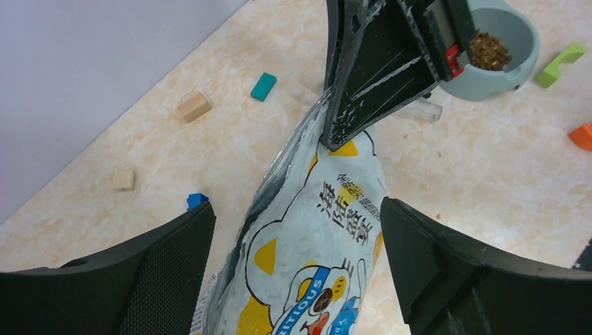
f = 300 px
State whether the teal block appears left or right of the gripper. -> Left.
How far must the end effector move forward until its tips are level with the teal block? -> 15.0 inches.
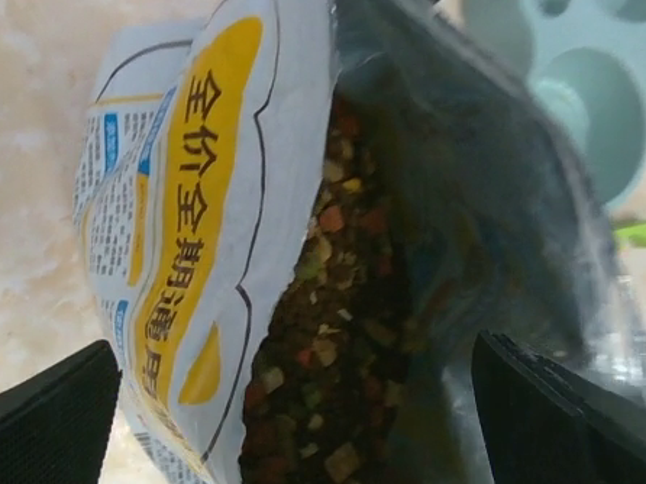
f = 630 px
How far must the end effector move forward until its tips are level with the bag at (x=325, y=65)? -> 1.7 inches.
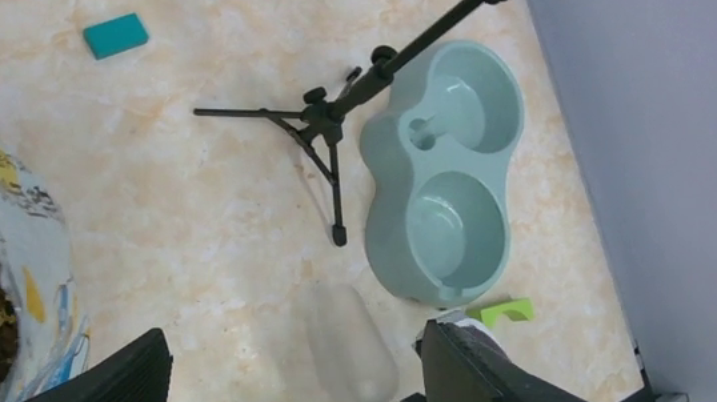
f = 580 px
How far must the end effector move forward until its tips are level with the block at (x=117, y=35)? -> 15.6 inches.
